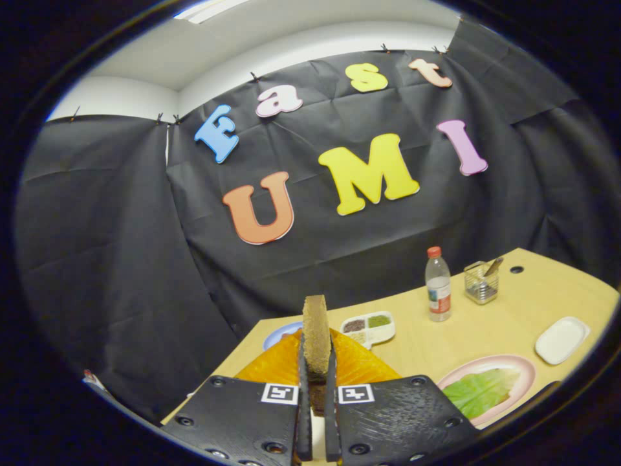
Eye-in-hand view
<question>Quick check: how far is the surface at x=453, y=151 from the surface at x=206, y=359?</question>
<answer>About 152.2 centimeters.</answer>
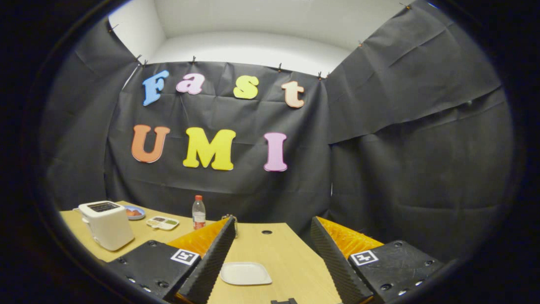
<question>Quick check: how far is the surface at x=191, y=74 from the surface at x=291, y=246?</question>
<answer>About 150.5 centimeters.</answer>
